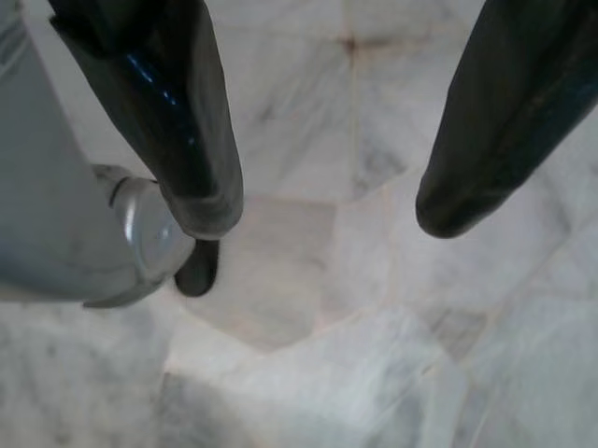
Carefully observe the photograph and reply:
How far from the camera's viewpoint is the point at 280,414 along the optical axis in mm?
578

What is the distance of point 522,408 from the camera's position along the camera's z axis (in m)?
0.626

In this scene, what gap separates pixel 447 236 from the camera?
0.097 metres

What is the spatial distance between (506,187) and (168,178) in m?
0.065

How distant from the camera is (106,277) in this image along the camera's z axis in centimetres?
21.1

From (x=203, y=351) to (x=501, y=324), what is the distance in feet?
1.669

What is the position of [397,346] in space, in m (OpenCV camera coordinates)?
(0.160, 0.198, 0.613)

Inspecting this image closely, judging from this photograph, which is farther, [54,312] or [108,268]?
[54,312]

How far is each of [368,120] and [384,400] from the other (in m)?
0.475

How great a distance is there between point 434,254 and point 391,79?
323 mm

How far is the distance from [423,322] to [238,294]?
314 millimetres

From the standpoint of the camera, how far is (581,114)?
59mm

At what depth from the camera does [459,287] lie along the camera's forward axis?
640 mm

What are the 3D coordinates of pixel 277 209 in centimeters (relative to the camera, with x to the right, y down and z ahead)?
(-3.9, -3.1, 61.2)

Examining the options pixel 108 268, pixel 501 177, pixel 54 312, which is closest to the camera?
pixel 501 177

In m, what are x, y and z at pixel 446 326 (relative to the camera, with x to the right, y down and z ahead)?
(0.247, 0.168, 0.628)

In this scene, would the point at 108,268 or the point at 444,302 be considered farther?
the point at 444,302

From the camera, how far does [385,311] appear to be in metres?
0.618

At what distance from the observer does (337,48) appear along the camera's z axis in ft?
2.161

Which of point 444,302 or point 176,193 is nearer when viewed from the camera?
point 176,193

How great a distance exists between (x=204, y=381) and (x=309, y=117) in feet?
1.528

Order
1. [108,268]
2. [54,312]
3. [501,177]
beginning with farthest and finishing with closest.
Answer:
[54,312], [108,268], [501,177]

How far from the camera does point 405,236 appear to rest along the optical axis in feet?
2.089
